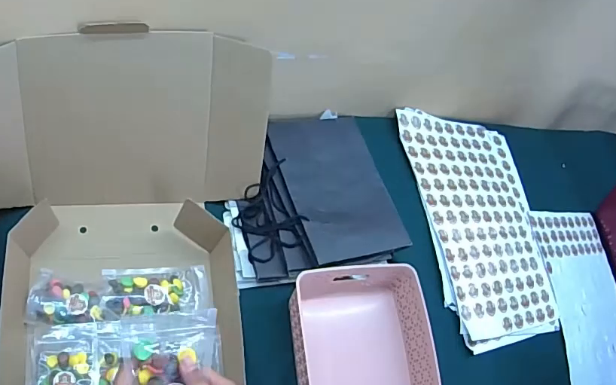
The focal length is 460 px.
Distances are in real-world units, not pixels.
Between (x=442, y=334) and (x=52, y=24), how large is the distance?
0.80 metres

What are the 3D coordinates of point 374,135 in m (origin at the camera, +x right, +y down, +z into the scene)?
(0.148, -0.122, 0.993)

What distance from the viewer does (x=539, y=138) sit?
1312 millimetres

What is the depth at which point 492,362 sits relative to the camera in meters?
0.81

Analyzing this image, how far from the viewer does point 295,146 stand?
87.6 centimetres

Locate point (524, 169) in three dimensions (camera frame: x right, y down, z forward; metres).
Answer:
(0.601, -0.071, 1.163)

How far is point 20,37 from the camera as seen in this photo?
547 mm

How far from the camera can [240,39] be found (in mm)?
707

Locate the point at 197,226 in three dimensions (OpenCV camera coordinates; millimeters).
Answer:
(-184, 56, 749)

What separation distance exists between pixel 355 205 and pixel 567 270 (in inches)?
25.02

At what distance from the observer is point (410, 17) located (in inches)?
31.29

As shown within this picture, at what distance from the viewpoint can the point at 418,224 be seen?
901mm

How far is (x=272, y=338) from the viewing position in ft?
2.42

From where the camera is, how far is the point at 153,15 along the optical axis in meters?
0.61
